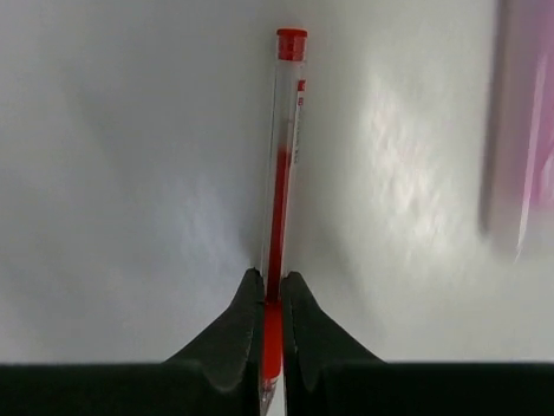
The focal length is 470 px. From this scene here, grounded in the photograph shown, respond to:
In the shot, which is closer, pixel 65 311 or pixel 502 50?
pixel 502 50

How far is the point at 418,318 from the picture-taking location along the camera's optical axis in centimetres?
15.9

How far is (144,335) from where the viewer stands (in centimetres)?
16.8

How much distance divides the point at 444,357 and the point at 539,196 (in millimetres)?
69

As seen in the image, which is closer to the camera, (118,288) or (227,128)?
(227,128)

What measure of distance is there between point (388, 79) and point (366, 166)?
0.025m

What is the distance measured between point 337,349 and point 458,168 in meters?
0.078

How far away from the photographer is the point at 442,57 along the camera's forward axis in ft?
0.413

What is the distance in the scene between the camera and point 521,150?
0.127 metres

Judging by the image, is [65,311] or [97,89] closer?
[97,89]

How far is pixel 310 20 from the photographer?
124 mm

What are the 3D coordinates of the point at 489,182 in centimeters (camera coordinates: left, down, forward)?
(-6.4, -0.8, 13.8)

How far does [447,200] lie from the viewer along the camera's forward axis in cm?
14.2

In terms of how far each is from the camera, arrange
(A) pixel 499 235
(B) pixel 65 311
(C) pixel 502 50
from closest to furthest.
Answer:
1. (C) pixel 502 50
2. (A) pixel 499 235
3. (B) pixel 65 311

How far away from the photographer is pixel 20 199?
0.490 ft

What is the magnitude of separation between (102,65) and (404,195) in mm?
96

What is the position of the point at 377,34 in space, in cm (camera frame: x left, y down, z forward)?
(-2.7, -4.6, 12.4)

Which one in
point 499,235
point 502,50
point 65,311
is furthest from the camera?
point 65,311

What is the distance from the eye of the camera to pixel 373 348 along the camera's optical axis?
0.165 metres

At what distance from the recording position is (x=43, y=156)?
0.469ft

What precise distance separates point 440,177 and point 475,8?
0.047 meters

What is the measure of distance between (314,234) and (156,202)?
5.1 centimetres

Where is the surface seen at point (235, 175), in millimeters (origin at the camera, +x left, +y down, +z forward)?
(13, -10, 142)
